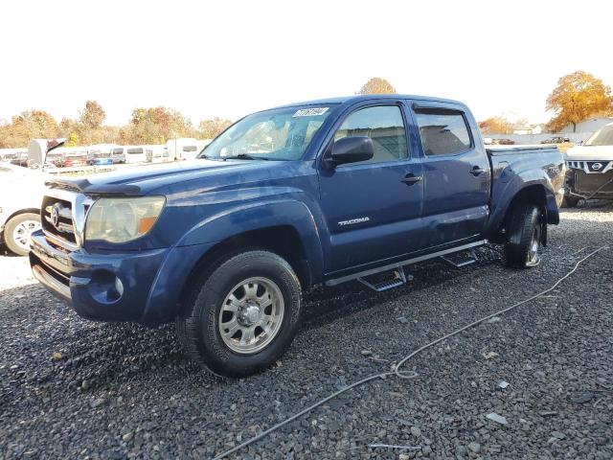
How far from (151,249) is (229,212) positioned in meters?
0.51

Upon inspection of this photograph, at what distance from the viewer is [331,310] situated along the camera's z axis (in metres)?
4.21

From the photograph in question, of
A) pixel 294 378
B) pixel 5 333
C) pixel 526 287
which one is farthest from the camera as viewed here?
pixel 526 287

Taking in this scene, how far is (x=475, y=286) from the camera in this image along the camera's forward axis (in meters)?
4.80

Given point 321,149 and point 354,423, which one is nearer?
point 354,423

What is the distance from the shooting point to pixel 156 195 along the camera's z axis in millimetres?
2691

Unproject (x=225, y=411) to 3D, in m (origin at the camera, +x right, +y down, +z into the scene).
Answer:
(-0.47, 1.06, 2.69)

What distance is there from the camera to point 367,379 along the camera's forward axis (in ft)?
9.73

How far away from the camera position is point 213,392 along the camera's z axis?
9.52 feet

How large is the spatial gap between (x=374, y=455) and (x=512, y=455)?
2.19 feet

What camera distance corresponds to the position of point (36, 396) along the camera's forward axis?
288cm

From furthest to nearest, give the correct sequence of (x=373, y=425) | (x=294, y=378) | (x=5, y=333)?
1. (x=5, y=333)
2. (x=294, y=378)
3. (x=373, y=425)

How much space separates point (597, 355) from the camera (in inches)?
127

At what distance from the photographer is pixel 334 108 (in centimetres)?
363

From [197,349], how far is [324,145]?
1.68m

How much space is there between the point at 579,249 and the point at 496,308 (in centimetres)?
288

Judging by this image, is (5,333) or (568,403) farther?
(5,333)

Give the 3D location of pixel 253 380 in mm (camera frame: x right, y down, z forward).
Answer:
(-349, 990, 3021)

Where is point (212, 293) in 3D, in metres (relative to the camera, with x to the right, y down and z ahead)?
(-0.58, 0.39, 2.81)

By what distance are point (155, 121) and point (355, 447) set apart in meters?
82.2

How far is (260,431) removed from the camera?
249cm

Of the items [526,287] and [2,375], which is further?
[526,287]

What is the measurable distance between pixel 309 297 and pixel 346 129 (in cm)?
179
